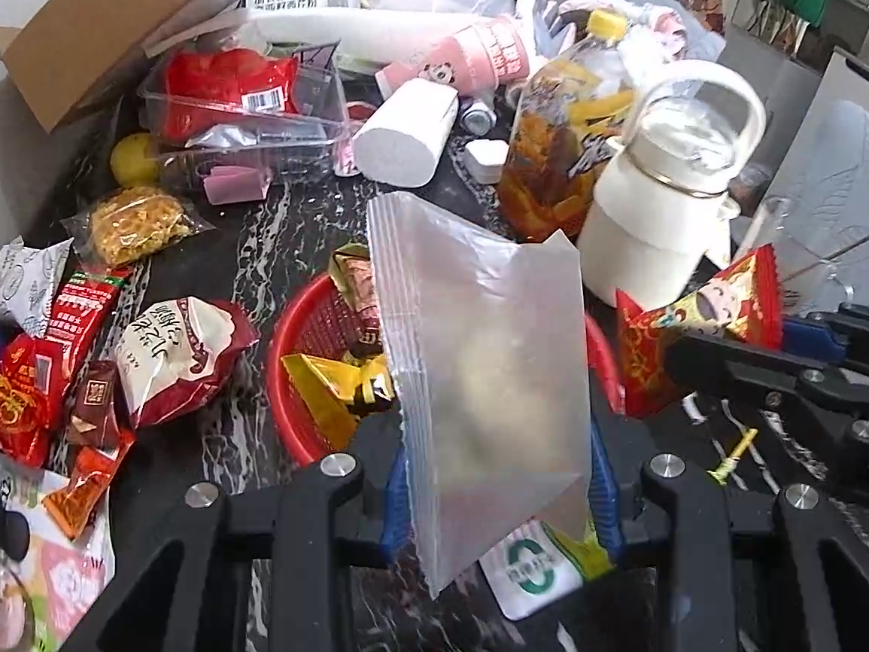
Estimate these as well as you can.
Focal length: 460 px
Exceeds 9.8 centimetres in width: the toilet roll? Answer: No.
